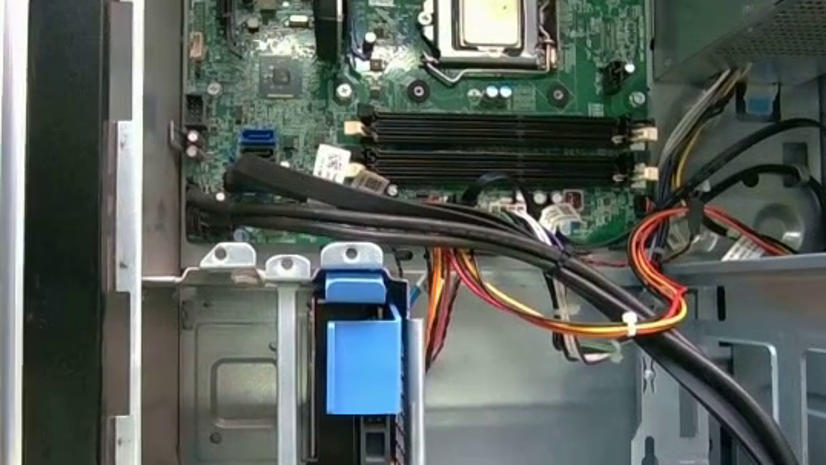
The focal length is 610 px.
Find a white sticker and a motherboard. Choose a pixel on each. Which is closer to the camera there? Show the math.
White sticker: pixel (330, 158), depth ~ 24.4 cm
Motherboard: pixel (401, 48), depth ~ 31.7 cm
Depths: 24.4 < 31.7
Closer to the camera: white sticker
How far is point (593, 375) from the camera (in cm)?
33.6
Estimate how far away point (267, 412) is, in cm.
31.9
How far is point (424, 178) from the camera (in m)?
0.31
